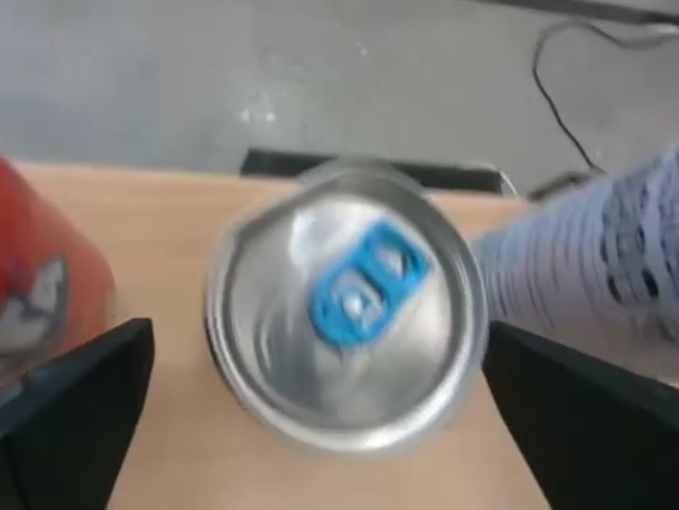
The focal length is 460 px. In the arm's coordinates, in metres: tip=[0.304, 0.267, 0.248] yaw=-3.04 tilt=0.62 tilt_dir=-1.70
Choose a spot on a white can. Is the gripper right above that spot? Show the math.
White can: at (604, 268)
Spot straight below the gripper: (263, 358)
Error right in the picture ≈ 0.061 m
Error up in the picture ≈ 0.014 m
Picture right, in the arm's axes = (cos(yaw), sin(yaw)) = (cos(-3.04), sin(-3.04)) = (-0.995, -0.101)
Picture up, in the arm's axes = (-sin(yaw), cos(yaw)) = (0.101, -0.995)
Move = error right · picture right + error up · picture up = 0.061 · (-0.995, -0.101) + 0.014 · (0.101, -0.995) = (-0.059, -0.020) m
Target = tip + move = (0.304, 0.267) + (-0.059, -0.020) = (0.245, 0.247) m
Length of the move = √((-0.059)² + (-0.020)²) = 0.062 m
Lined up (within 0.02 m)? 0.062 ≥ 0.02, so no
